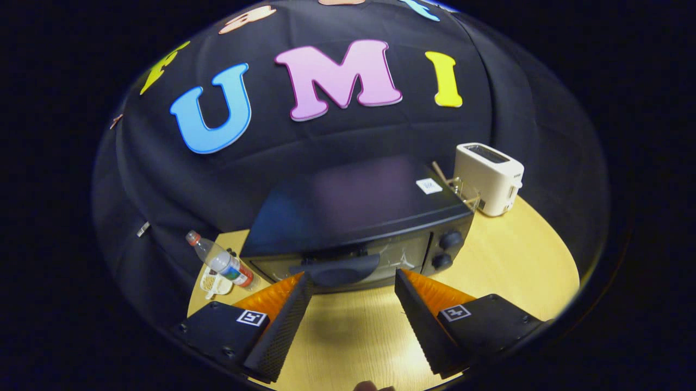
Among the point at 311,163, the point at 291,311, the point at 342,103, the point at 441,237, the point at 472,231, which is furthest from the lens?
the point at 311,163

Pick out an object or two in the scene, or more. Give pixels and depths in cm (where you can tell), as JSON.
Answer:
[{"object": "light wood table", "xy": [506, 255]}, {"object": "white toaster", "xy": [490, 178], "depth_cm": 34.4}, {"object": "black toaster oven", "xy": [353, 222], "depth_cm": 21.1}, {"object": "bottle", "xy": [220, 260], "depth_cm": 25.5}, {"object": "small white basket", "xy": [213, 284], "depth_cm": 33.4}, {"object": "clear holder", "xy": [463, 191]}]

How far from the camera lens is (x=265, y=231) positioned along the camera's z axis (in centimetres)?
22.7

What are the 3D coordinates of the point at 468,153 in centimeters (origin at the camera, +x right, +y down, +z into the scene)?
(32.3, -15.6, 40.3)

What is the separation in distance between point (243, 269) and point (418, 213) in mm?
365

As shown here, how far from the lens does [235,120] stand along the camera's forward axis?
437 mm

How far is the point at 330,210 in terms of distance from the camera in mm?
242

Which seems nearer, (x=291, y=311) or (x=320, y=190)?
(x=291, y=311)

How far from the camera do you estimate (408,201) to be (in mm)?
226

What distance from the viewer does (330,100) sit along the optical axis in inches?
19.01

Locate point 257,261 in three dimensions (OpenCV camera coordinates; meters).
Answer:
(-0.124, 0.088, 0.198)

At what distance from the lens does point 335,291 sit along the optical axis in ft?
0.979

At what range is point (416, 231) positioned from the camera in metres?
0.184

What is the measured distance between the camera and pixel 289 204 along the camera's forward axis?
0.910 feet

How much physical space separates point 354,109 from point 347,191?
41.0cm

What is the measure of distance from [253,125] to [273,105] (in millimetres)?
100

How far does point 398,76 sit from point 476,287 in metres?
0.744

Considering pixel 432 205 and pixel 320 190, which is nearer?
pixel 432 205
